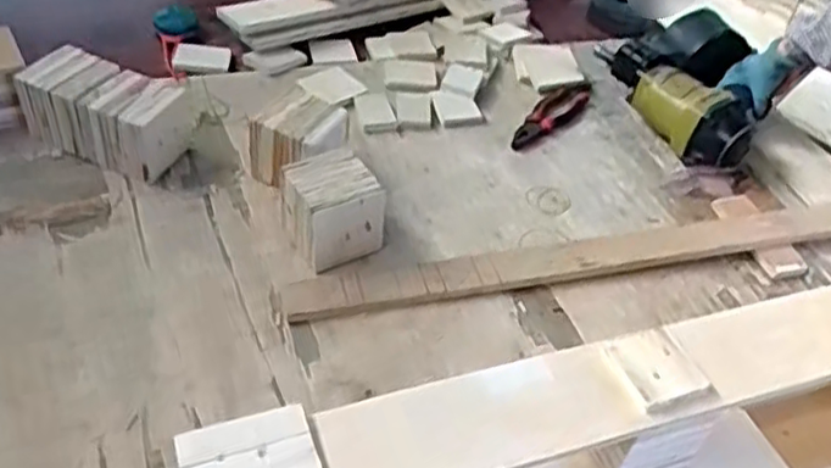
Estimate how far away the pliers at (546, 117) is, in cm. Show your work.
Edge pixels: (514, 132), (591, 88)
Actual size across the view ≈ 12.9 cm
Size in the image = √((591 − 514)² + (132 − 88)²) = 89 px
Focal length ≈ 810 px
Distance = focal length × actual size / size in the image = 810 × 12.9 / 89 = 117.4 cm
